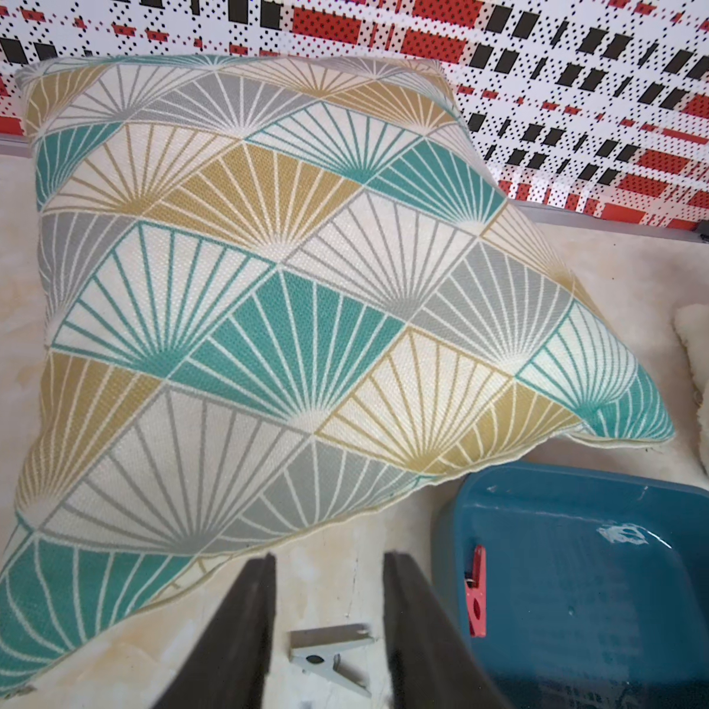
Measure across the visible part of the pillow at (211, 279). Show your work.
Real span: about 32.2 cm
Endpoints: (125, 57), (309, 530)
Span in the image = sqrt((309 - 125)^2 + (530 - 57)^2) = 508 px
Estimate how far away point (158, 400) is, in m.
0.18
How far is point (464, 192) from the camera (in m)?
0.26
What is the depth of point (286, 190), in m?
0.22
